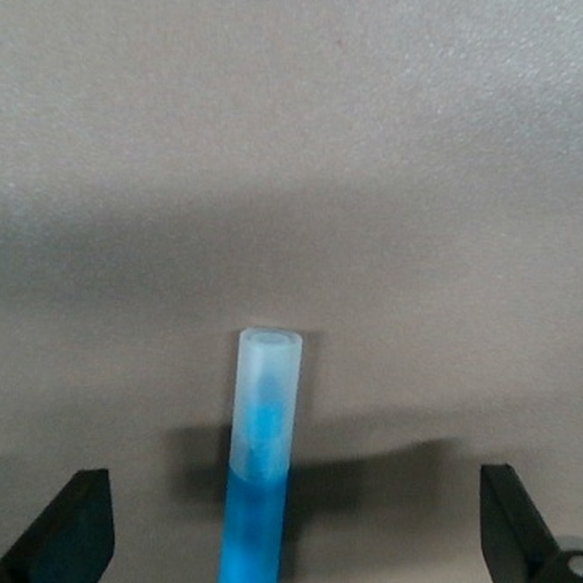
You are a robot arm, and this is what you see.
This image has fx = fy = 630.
Calculate the end-effector-frame translation, excluding approach, that aligns the gripper with the blue marker at <267, 352>. In inches, please. Answer in a sentence.
0.3 inches left and 1.4 inches up should do it.
